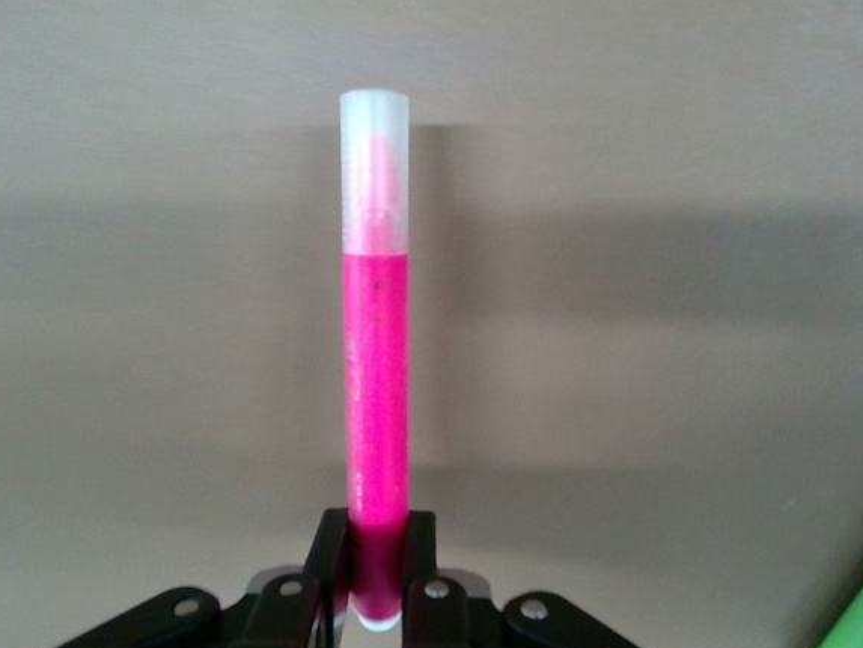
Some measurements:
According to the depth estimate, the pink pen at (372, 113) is 5 inches from the camera.
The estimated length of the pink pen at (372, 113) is 5 inches.
